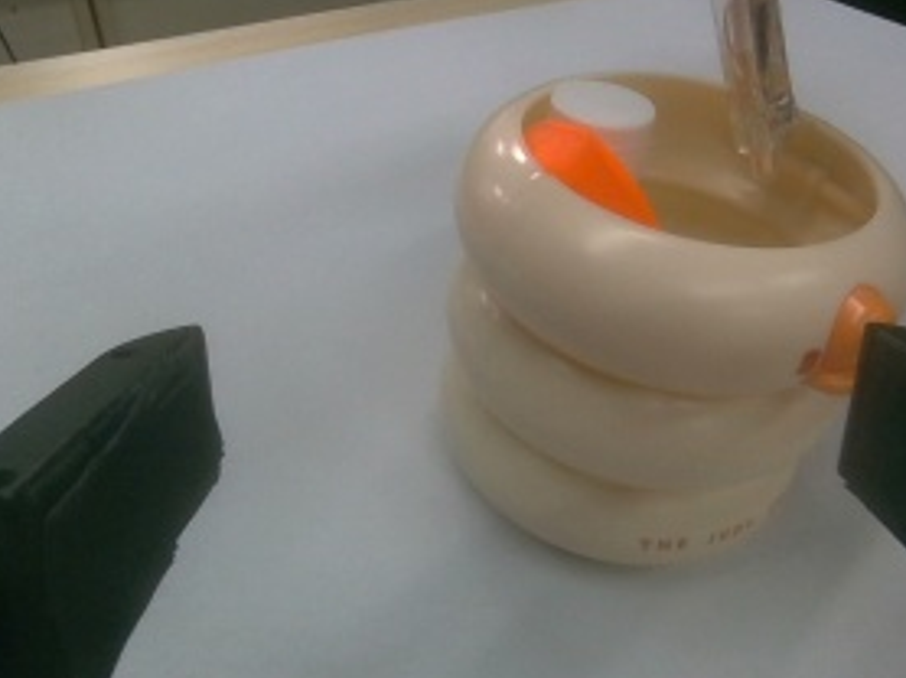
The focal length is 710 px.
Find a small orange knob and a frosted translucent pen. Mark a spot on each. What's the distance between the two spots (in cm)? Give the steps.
Small orange knob: at (842, 334), depth ≈ 12.8 cm
Frosted translucent pen: at (751, 34), depth ≈ 15.4 cm
Difference across the image ≈ 6.5 cm
Depth difference = 15.4 - 12.8 = 2.6 cm
Total distance = √(difference across the image² + depth difference²) = √(6.5² + 2.6²) = 7.0 cm
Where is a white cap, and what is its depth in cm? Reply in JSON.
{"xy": [604, 105], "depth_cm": 17.0}
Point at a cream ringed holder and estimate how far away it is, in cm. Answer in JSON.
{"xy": [682, 324], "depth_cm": 12.8}
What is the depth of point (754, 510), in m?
0.177
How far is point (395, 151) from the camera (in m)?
0.343
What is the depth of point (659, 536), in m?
0.169
